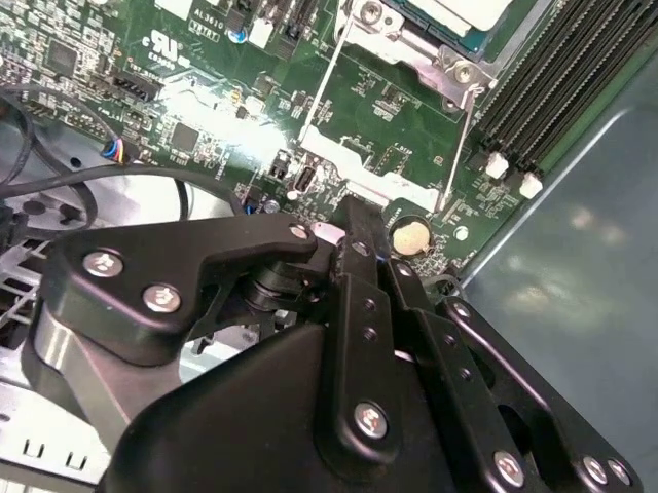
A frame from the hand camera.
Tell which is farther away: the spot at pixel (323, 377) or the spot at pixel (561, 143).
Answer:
the spot at pixel (561, 143)
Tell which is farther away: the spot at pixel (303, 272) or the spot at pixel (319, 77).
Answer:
the spot at pixel (319, 77)
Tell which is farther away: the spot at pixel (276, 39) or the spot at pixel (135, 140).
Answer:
the spot at pixel (135, 140)
